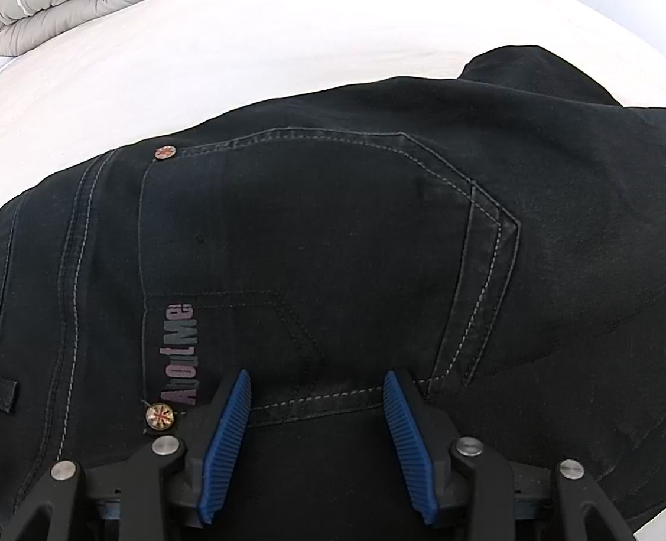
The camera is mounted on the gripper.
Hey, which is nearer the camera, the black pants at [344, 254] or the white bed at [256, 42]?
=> The black pants is closer.
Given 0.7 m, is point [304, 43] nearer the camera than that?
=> Yes.
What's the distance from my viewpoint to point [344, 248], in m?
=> Around 0.126 m.
